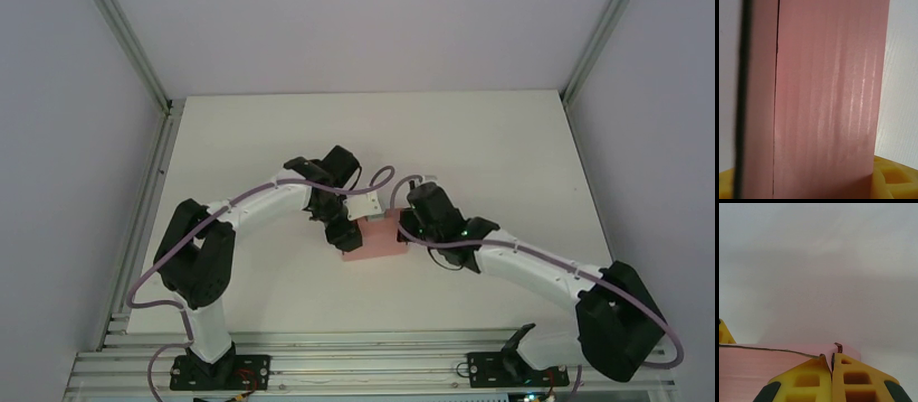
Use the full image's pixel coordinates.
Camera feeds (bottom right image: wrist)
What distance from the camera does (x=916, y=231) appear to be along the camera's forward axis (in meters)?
0.201

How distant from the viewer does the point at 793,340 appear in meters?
0.219

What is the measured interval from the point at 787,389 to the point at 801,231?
0.837 feet

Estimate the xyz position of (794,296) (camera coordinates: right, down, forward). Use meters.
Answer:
(-0.035, -0.008, 0.238)

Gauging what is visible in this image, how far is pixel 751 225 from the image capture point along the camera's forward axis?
314 millimetres

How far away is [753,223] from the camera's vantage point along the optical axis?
31.3 cm

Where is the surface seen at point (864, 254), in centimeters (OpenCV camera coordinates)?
(6.3, -6.6, 21.8)

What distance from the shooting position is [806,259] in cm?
24.9

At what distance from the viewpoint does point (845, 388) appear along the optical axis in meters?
0.060

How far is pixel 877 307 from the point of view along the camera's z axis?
0.193 m

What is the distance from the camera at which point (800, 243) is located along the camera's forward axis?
26.1 cm

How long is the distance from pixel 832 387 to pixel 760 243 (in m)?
0.289

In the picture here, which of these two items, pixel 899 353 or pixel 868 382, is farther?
pixel 899 353

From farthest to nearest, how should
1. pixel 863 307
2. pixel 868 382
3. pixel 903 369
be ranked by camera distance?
pixel 863 307
pixel 903 369
pixel 868 382

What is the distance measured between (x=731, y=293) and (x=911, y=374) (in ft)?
0.938

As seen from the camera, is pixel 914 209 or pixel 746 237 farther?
pixel 746 237

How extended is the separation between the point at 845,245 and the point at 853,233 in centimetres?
2.2

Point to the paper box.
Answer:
(746,368)
